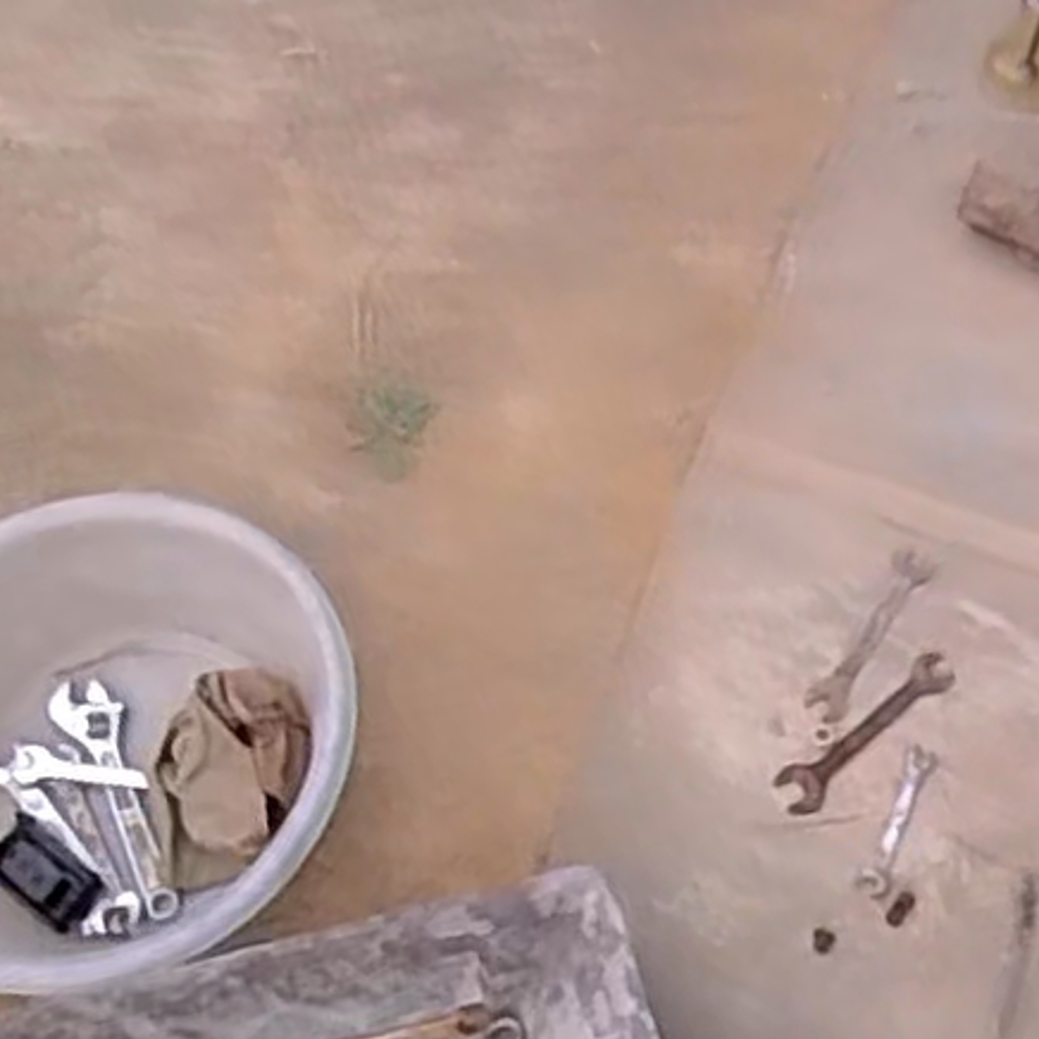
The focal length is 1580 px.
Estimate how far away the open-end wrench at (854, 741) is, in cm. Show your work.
Edges: (786, 807), (953, 670)
Physical size parallel to the image plane: about 15.2 cm
Size in the image = sqrt((953 - 786)^2 + (807 - 670)^2) = 216 px
Distance from the camera = focal length * physical size / size in the image = 1580 * 15.2 / 216 = 111.2 cm
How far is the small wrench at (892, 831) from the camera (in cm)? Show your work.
Edges: (926, 748), (869, 896)
Physical size parallel to the image plane: about 10.9 cm
Size in the image = sqrt((926 - 869)^2 + (896 - 748)^2) = 159 px
Distance from the camera = focal length * physical size / size in the image = 1580 * 10.9 / 159 = 108.3 cm
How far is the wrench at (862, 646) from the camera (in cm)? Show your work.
Edges: (920, 554), (818, 716)
Physical size parallel to the image plane: about 13.9 cm
Size in the image = sqrt((920 - 818)^2 + (716 - 554)^2) = 191 px
Distance from the camera = focal length * physical size / size in the image = 1580 * 13.9 / 191 = 115.0 cm
